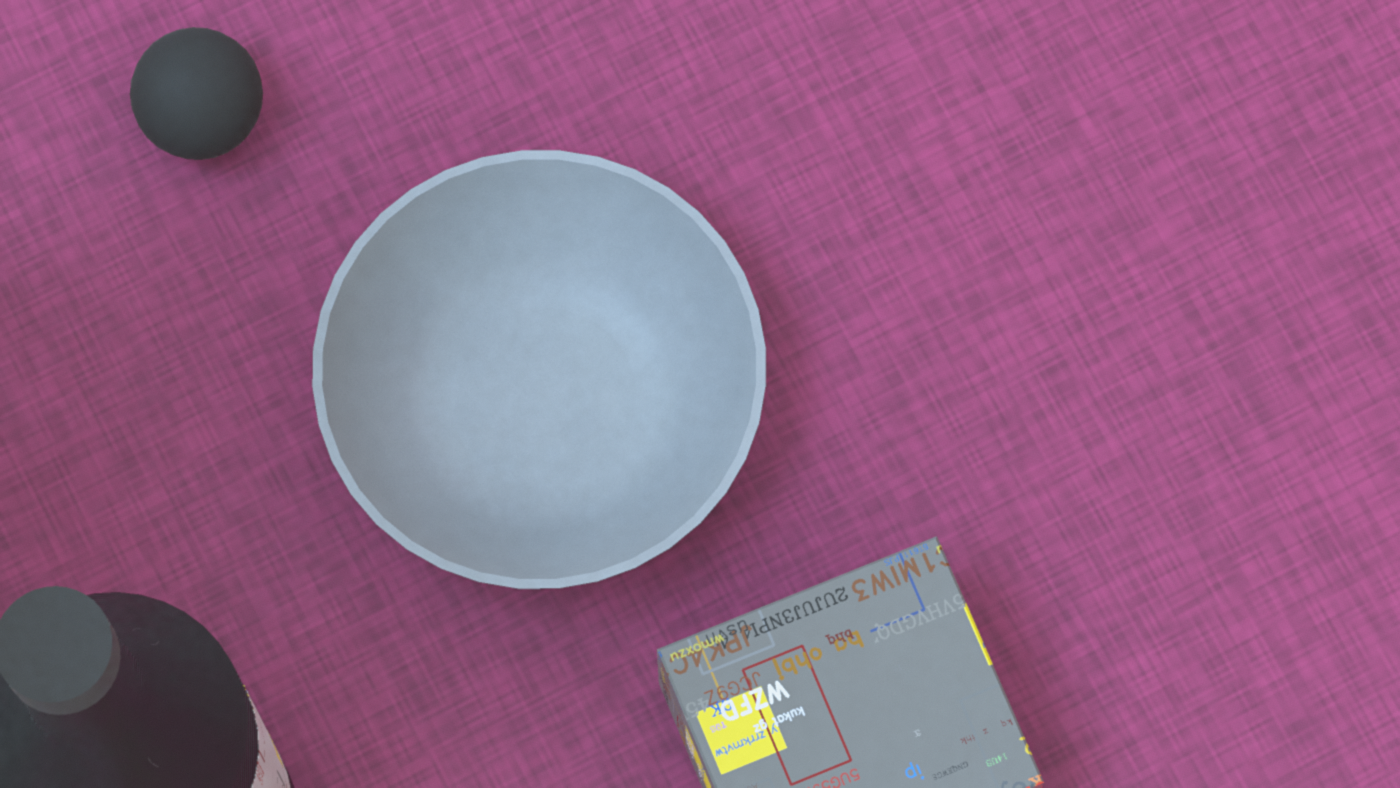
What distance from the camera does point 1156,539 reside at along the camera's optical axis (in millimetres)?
1500

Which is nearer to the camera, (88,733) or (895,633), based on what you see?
(88,733)

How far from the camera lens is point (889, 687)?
1.43 metres

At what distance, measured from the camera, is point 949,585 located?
1439 millimetres

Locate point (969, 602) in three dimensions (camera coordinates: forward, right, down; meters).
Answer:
(1.495, 0.086, 0.067)

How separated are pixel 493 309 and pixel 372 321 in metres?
0.04

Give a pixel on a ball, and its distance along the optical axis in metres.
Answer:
[196, 93], 1.495 metres

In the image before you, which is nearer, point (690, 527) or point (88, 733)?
point (88, 733)

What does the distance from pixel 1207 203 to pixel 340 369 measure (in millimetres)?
288

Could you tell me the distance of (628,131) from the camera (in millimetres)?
1535

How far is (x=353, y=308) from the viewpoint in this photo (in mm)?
1487

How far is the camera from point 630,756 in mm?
1483

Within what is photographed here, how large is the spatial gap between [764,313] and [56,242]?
232 millimetres

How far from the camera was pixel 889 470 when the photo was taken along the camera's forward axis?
4.942 ft

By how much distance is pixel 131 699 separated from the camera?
1230 millimetres

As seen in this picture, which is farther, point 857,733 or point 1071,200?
point 1071,200

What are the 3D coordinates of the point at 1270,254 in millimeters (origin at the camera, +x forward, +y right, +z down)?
(1524, 185, -45)

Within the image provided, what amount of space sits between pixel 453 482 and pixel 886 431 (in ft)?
0.46
